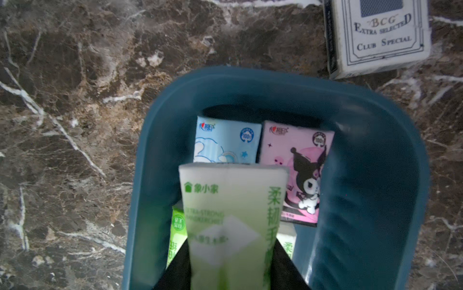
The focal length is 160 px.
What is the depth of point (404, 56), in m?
0.125
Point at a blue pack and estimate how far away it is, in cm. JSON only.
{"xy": [225, 140], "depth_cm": 12.9}
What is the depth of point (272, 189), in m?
0.073
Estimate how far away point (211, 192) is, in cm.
7.4
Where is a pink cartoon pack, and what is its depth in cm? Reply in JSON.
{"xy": [295, 171], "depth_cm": 12.5}
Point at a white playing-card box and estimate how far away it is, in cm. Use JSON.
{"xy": [377, 37], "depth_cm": 12.5}
